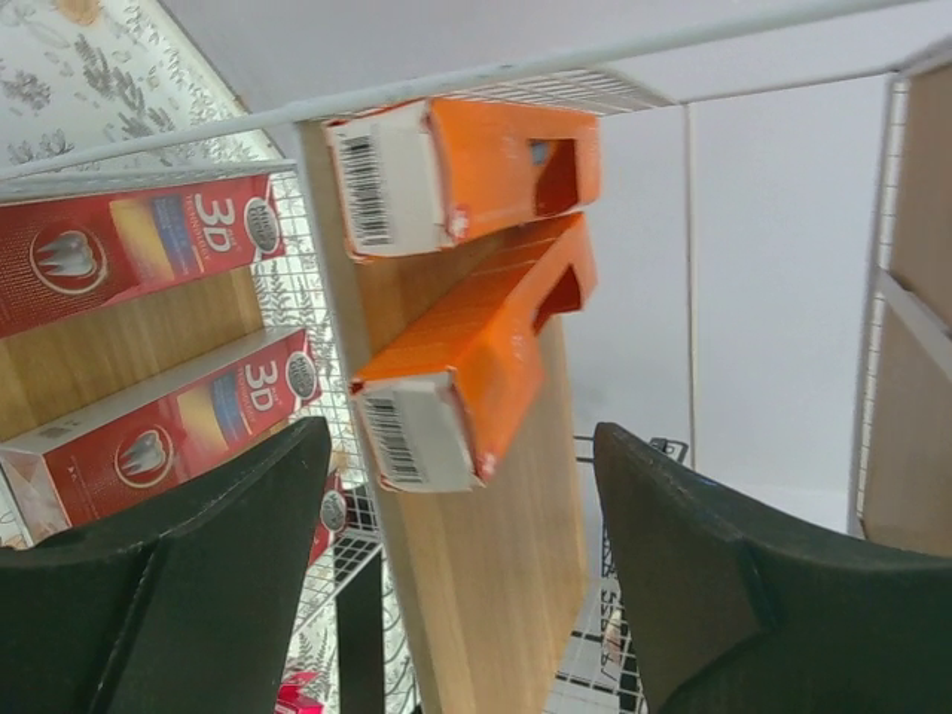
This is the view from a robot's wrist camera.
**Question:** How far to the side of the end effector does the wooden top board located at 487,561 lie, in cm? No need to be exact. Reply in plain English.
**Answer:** In the left-right direction, the wooden top board located at 487,561 is displaced from the claw by 1 cm to the right.

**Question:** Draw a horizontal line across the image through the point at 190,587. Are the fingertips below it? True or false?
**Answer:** False.

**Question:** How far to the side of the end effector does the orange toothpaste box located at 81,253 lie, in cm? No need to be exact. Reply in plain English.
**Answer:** In the left-right direction, the orange toothpaste box located at 81,253 is displaced from the claw by 19 cm to the left.

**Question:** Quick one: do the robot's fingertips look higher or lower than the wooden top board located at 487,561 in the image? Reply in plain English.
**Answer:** In the image, the robot's fingertips appear higher than the wooden top board located at 487,561.

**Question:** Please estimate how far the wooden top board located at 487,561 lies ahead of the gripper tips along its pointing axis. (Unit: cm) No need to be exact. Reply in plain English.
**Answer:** Looking down the gripper's axis, the fingertips are behind the wooden top board located at 487,561 by 1 cm.

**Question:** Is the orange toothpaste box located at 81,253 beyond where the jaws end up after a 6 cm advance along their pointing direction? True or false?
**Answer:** true

